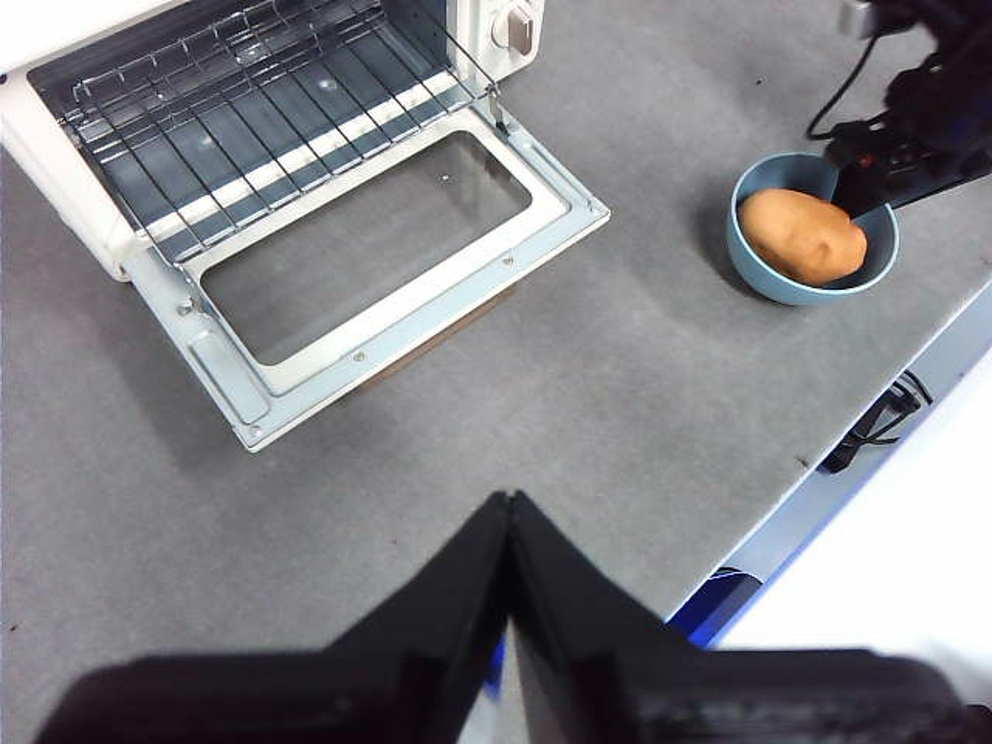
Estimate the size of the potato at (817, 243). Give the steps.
Physical span: about 9.2 cm
Endpoints: (742, 206), (861, 265)
Apparent span = sqrt((861 - 742)^2 + (265 - 206)^2) = 133 px
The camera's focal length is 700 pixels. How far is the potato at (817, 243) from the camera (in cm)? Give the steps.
Distance = focal length * physical span / apparent span = 700 * 9.2 / 133 = 48.4 cm
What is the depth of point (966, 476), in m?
0.491
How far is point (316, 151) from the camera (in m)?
0.502
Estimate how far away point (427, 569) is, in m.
0.099
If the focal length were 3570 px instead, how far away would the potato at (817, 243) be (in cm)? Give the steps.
Distance = focal length * physical span / apparent span = 3570 * 9.2 / 133 = 246.9 cm
